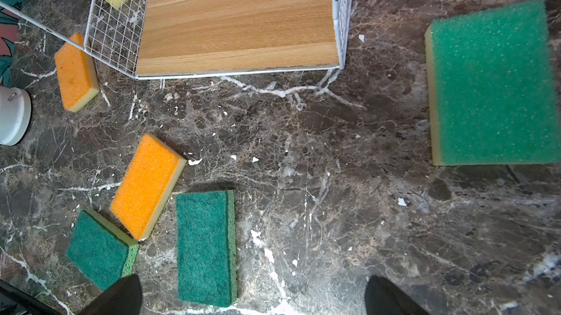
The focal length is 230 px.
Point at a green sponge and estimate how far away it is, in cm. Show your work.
Pixel: (494, 86)
Opposite edges: (479, 11), (499, 164)
Size in the image = √((499 − 479)² + (164 − 11)²) = 154 px
True size ≈ 11.7 cm
Depth = focal length × true size / size in the image = 230 × 11.7 / 154 = 17.5 cm
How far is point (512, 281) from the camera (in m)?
0.180
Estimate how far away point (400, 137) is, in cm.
22.0
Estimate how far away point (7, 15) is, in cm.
57.9
